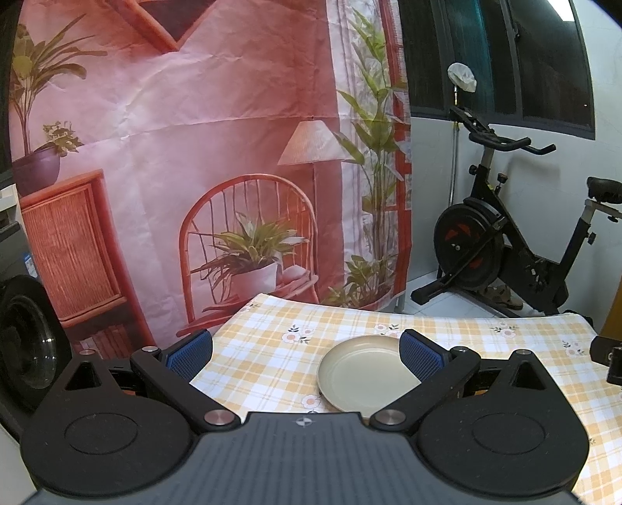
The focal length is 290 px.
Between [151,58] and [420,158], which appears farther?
[420,158]

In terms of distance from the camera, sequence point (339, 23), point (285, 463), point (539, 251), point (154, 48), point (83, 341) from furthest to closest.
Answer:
point (539, 251), point (339, 23), point (83, 341), point (154, 48), point (285, 463)

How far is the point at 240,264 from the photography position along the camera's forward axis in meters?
0.752

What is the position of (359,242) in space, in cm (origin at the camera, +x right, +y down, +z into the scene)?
(19.5, -7.2, 101.0)

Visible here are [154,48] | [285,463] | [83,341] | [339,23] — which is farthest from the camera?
[339,23]

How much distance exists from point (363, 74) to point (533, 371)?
38.85 inches

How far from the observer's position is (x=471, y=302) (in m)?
1.456

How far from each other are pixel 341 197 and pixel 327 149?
161 mm

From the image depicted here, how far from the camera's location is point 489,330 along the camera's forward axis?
0.537 meters

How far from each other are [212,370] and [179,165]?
43.9 centimetres

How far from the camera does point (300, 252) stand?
863 mm

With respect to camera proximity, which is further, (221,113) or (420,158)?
(420,158)

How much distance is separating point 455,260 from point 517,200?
521 millimetres

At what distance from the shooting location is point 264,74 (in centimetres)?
61.6

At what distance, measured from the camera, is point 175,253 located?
2.079 feet

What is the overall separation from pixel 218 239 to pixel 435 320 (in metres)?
0.548

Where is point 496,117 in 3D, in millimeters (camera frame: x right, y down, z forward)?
(1184, -901, 1331)

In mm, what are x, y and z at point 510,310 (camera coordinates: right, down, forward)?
(1152, 264, 1307)

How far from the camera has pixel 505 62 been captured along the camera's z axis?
3.667 ft

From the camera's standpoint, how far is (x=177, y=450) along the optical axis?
4.5 centimetres

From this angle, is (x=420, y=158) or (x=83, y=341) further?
(x=420, y=158)

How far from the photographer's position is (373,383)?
0.454m

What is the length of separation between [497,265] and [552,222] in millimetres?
417
